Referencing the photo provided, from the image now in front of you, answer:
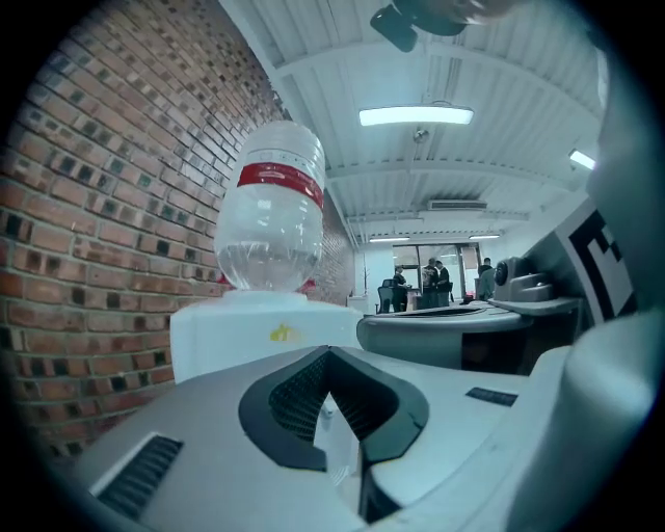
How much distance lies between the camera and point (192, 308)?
0.141 meters

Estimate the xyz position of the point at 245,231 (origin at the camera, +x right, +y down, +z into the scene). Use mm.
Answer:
(-144, -52, 237)

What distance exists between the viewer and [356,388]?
0.071 m

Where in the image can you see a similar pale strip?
(338, 442)

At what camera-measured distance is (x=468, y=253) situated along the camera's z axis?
4277 mm

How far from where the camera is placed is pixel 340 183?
2708 mm

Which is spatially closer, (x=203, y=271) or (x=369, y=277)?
(x=203, y=271)

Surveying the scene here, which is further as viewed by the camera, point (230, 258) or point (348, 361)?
point (230, 258)

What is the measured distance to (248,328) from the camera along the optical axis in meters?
0.163

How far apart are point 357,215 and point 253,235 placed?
12.339ft

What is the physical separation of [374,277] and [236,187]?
14.450 feet

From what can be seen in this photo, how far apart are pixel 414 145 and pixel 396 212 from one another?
1846mm

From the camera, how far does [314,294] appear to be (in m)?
1.618

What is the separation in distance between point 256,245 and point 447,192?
3796mm

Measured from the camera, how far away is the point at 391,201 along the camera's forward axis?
3.210m

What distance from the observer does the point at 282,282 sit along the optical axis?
0.905 feet

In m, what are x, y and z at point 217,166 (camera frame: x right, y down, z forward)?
(-0.505, -0.422, 0.532)
